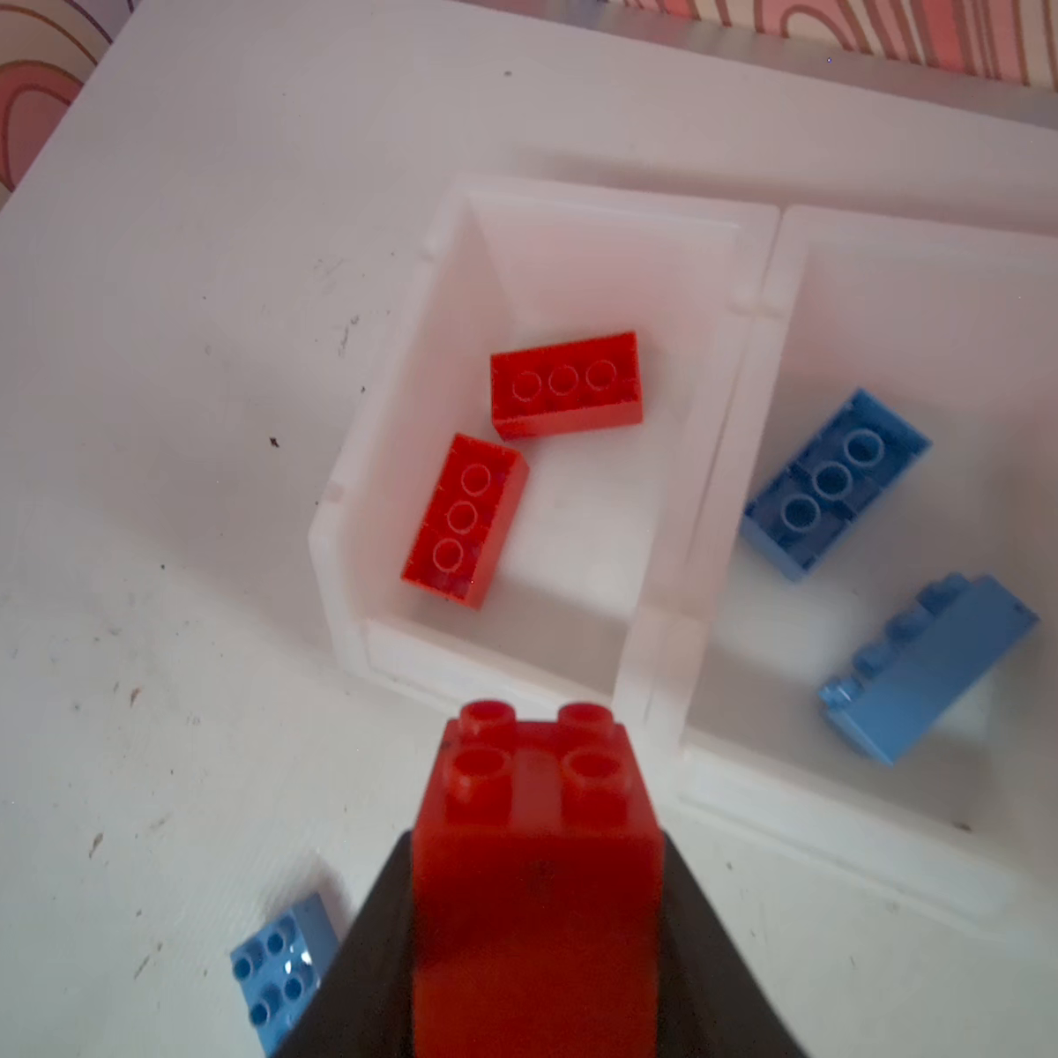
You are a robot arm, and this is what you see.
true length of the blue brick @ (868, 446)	6.7 centimeters
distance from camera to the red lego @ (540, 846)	7.4 centimeters
